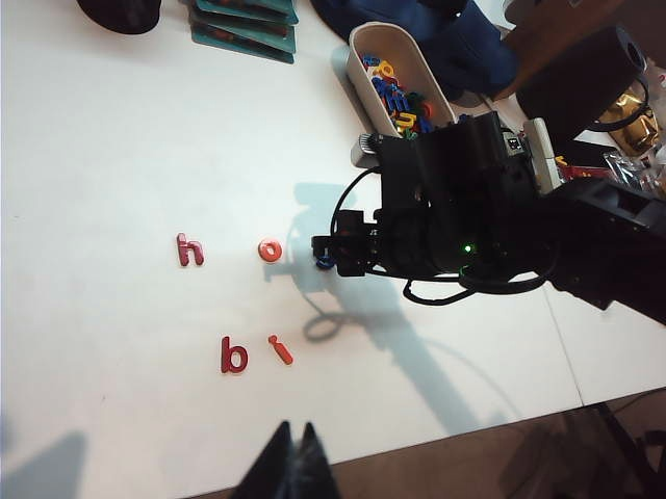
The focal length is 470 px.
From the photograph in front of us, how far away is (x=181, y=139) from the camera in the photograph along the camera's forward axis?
0.496 meters

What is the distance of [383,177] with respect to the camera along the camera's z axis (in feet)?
1.365

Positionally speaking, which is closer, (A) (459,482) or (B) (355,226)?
(B) (355,226)

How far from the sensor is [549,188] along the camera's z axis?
726mm

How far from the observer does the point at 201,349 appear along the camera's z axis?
421 millimetres

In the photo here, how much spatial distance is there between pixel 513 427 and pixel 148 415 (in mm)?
1371

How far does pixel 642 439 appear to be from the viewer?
168.7 centimetres

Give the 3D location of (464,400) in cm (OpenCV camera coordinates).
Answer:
(13.9, 17.0, 53.6)

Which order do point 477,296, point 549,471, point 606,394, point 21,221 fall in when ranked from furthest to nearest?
1. point 549,471
2. point 606,394
3. point 477,296
4. point 21,221

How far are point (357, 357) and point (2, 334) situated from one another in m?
0.308

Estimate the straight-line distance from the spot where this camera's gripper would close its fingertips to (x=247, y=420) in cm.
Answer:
34.8

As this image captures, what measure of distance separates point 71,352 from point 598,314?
0.697 metres

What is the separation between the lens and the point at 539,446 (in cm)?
150.6

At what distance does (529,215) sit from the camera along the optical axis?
0.293 m

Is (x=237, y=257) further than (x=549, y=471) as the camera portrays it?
No

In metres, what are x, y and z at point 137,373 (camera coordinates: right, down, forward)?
(-0.168, 0.101, 0.390)

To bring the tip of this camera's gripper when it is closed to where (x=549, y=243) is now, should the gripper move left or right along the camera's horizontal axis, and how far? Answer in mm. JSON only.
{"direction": "right", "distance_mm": 133}

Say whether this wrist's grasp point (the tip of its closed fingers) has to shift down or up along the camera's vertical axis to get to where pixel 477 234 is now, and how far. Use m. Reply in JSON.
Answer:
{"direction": "up", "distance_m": 0.049}

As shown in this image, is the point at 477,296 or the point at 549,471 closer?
the point at 477,296

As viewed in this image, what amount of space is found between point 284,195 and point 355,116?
0.181m

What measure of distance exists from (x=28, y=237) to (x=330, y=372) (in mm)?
292

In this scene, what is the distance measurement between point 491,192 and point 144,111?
366mm

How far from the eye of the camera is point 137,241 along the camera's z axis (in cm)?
43.3

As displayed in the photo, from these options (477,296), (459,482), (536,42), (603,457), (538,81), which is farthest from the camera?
(603,457)

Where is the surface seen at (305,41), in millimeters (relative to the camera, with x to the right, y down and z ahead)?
(-50, -288, 651)

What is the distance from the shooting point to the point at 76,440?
35.3cm

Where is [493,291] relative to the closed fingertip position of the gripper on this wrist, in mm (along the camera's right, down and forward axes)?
(112, -10, 224)
